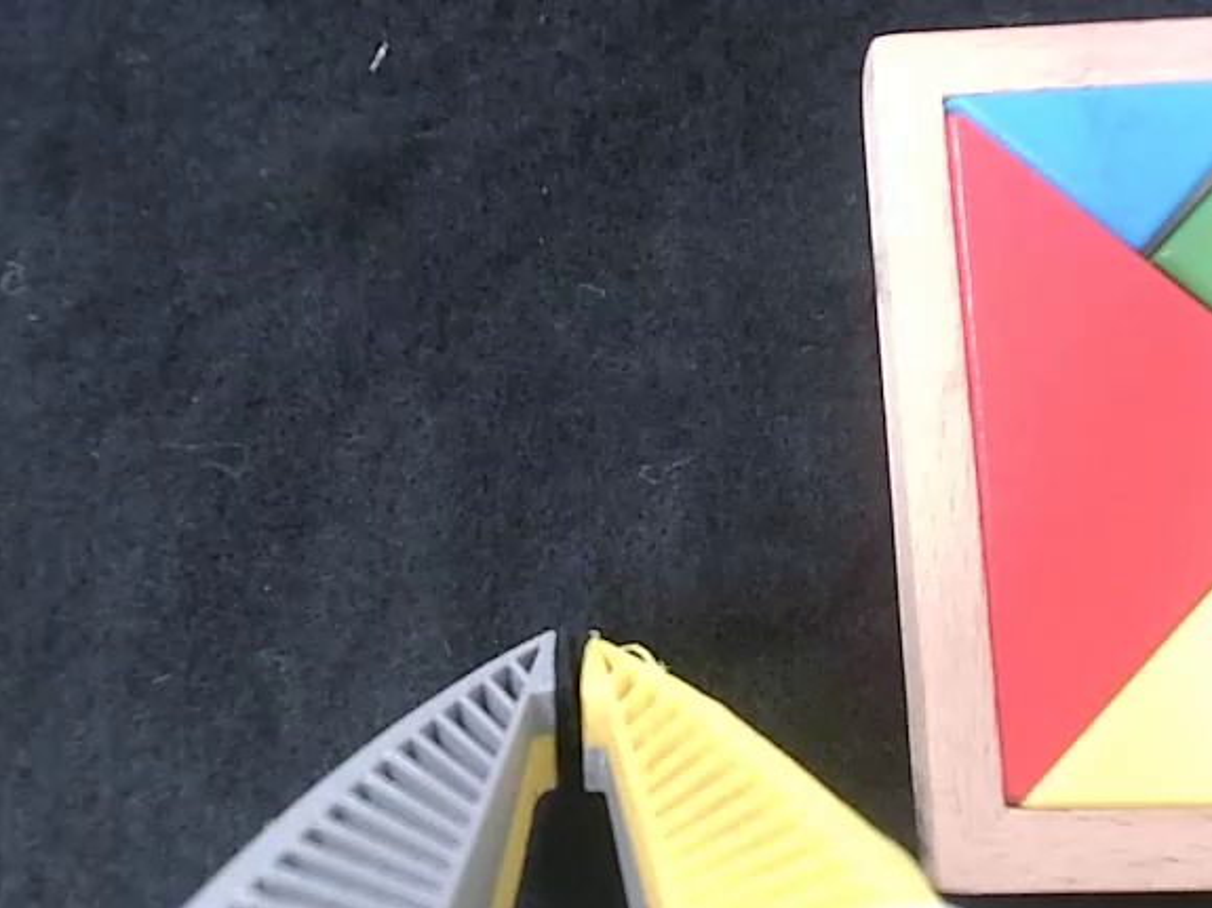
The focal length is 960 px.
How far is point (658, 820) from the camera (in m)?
0.09
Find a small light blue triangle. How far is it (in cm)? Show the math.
Pixel: (1132, 148)
Endpoints: (1116, 86), (1124, 238)
Span in pixels = √((1124 - 1116)² + (238 - 86)²) = 152 px
True span ≈ 2.3 cm
Distance = focal length × true span / span in pixels = 960 × 2.3 / 152 = 14.5 cm
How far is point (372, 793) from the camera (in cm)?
9.6
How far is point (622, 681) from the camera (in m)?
0.12
